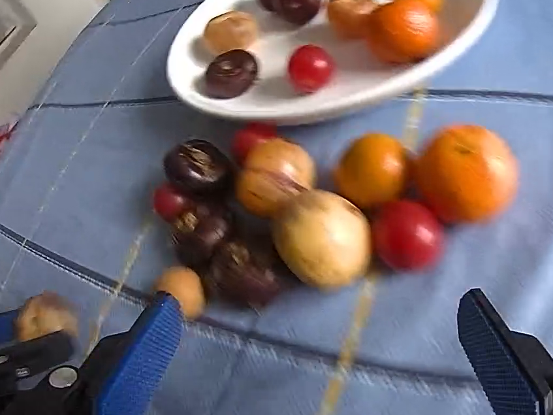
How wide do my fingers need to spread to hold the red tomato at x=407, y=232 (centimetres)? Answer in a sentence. The breadth of the red tomato at x=407, y=232 is about 3.1 centimetres.
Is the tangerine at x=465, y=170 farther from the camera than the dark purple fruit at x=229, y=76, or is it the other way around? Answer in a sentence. Comparing the dark purple fruit at x=229, y=76 and the tangerine at x=465, y=170, the more distant object is the dark purple fruit.
